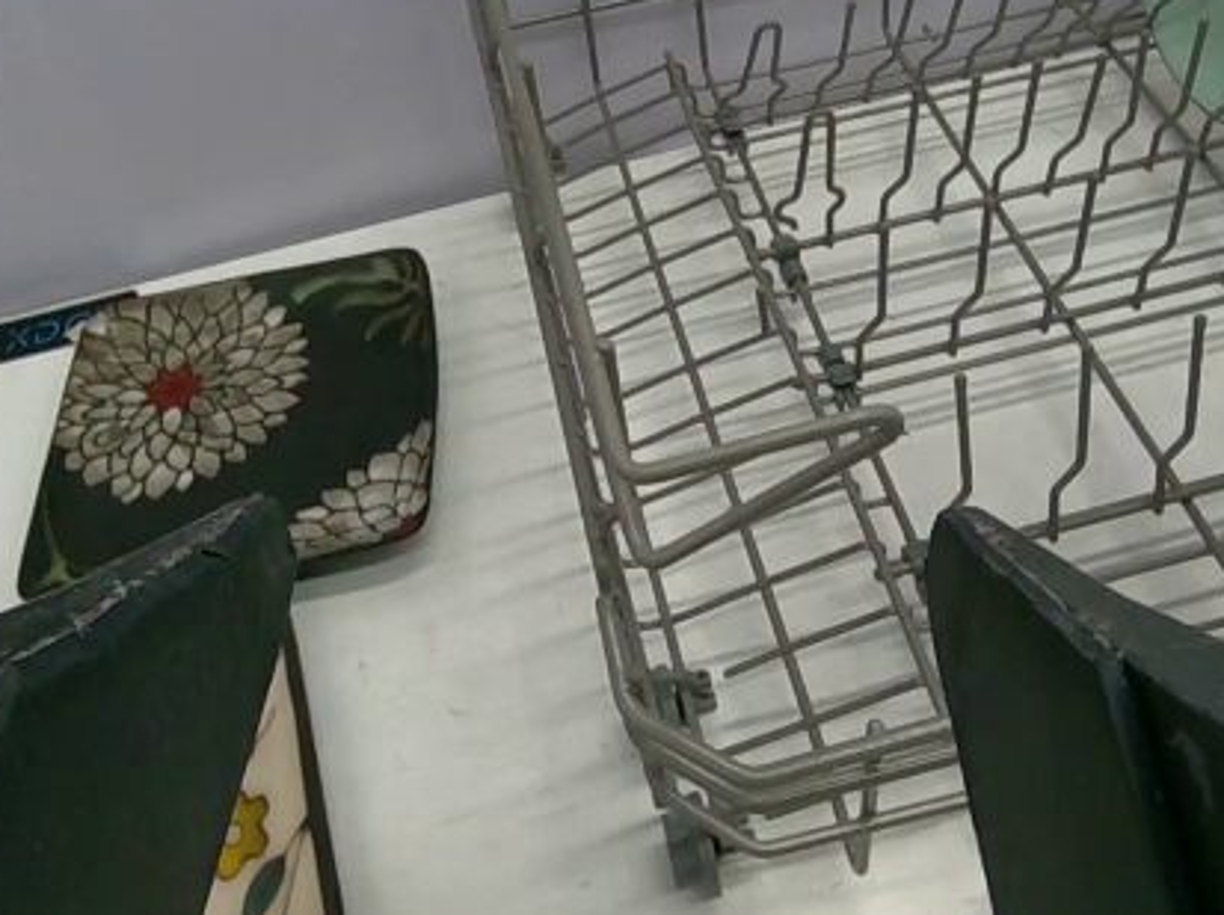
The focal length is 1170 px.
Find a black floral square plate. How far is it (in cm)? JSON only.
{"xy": [283, 386], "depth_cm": 59.3}
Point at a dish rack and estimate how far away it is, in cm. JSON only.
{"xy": [914, 193], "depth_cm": 62.2}
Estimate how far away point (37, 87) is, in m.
0.579
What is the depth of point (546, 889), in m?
0.426
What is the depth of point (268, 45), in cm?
59.3
